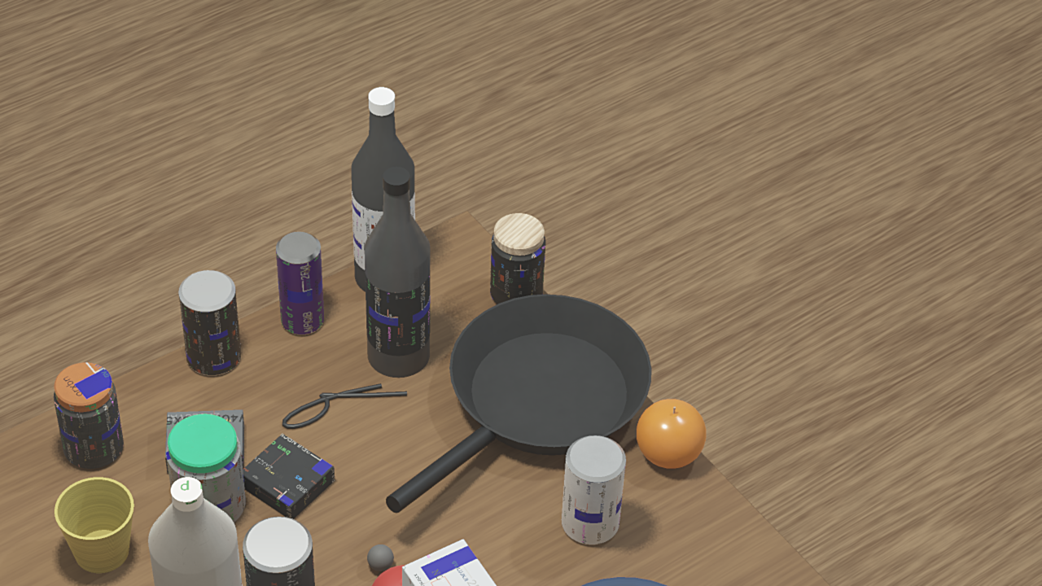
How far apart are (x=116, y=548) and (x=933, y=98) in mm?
2466

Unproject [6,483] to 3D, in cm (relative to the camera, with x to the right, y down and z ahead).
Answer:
(-59.0, 21.9, 257.3)

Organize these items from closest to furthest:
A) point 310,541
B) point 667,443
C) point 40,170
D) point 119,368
point 310,541 < point 667,443 < point 119,368 < point 40,170

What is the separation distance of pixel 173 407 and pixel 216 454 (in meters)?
0.218

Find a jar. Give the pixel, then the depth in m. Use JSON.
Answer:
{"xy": [88, 415], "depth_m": 2.519}

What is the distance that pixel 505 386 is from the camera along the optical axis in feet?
8.832

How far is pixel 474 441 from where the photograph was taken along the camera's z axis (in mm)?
2574

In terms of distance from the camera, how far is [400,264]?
8.405 feet

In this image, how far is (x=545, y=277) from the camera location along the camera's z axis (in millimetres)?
4104

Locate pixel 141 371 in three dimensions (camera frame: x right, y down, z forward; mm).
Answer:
(-456, 94, 2695)

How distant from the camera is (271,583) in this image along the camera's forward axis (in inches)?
93.91

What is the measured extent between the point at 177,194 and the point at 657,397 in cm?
100.5

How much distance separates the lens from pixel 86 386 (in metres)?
2.524

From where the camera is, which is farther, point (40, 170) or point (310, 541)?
point (40, 170)

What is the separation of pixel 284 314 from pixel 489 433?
315 mm

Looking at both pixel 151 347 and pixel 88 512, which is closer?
pixel 88 512

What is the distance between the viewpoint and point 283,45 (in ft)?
14.832

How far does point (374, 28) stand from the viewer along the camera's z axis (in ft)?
14.979
